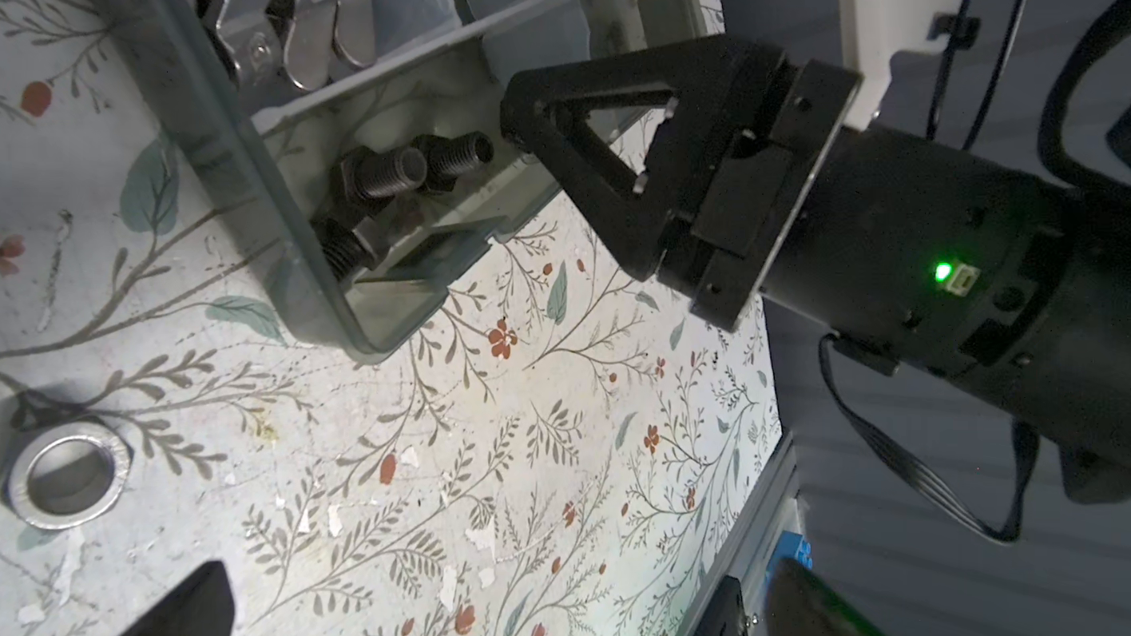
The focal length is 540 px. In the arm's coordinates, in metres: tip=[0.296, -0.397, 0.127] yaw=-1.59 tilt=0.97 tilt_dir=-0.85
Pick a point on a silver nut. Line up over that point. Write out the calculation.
Silver nut: at (67, 479)
Spot straight below the gripper: (234, 489)
Error right in the picture ≈ -0.044 m
Error up in the picture ≈ 0.011 m
Picture right, in the arm's axes = (cos(yaw), sin(yaw)) = (cos(-1.59), sin(-1.59)) = (-0.019, -1.000)
Picture up, in the arm's axes = (-sin(yaw), cos(yaw)) = (1.000, -0.019)
Move = error right × picture right + error up × picture up = -0.044 × (-0.019, -1.000) + 0.011 × (1.000, -0.019) = (0.012, 0.044) m
Target = tip + move = (0.296, -0.397) + (0.012, 0.044) = (0.308, -0.353) m
Distance to move = √(0.012² + 0.044²) = 0.046 m
Lined up already (within 0.02 m)? 0.046 ≥ 0.02, so no
